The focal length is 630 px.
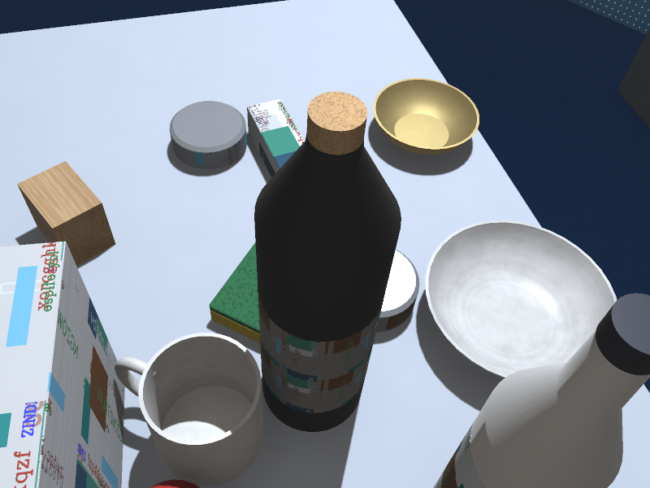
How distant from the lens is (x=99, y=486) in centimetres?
42.9

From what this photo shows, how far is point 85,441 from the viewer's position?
40.4 cm

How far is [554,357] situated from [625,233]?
4.951 ft

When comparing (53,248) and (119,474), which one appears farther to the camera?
(119,474)

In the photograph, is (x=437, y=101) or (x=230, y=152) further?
(x=437, y=101)

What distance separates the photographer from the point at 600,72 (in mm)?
2405

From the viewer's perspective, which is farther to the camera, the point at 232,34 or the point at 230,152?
the point at 232,34

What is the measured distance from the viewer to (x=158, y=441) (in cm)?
45.6

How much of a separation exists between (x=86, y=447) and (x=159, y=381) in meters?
0.094

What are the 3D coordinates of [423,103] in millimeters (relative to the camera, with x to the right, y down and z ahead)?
(123, -174, 790)

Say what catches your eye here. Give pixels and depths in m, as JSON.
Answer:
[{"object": "block", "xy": [67, 211], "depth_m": 0.586}, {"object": "can", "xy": [208, 135], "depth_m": 0.699}, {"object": "mug", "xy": [201, 406], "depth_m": 0.540}, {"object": "bottle", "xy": [322, 267], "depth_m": 0.352}]

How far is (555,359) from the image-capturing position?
1.903 feet

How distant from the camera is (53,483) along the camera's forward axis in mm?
332

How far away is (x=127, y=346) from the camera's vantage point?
57.5 centimetres

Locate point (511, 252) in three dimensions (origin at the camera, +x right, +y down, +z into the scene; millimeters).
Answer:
(189, 9, 644)

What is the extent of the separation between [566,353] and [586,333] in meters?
0.028

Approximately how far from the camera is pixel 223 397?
0.546 metres

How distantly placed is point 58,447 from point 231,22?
0.690 m
